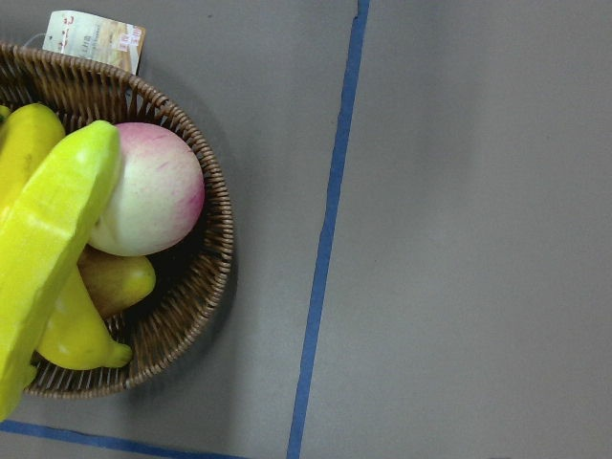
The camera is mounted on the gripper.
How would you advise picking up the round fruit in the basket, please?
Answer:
Gently, after moving the overlapping yellow piece.
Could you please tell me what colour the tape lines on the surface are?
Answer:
They are blue.
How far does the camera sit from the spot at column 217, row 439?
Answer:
35.0 cm
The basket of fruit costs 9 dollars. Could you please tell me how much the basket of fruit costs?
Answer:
The basket of fruit costs 9 dollars.
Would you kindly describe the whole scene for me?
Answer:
A brown woven basket sits at the left on a plain grey surface, holding several yellow banana-like pieces, a round pink and white fruit and a brownish-yellow fruit. A small paper tag lies by the basket's rim. Strips of blue tape run along the surface, and the right side is mostly empty.
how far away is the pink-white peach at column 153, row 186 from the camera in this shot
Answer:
25.0 cm
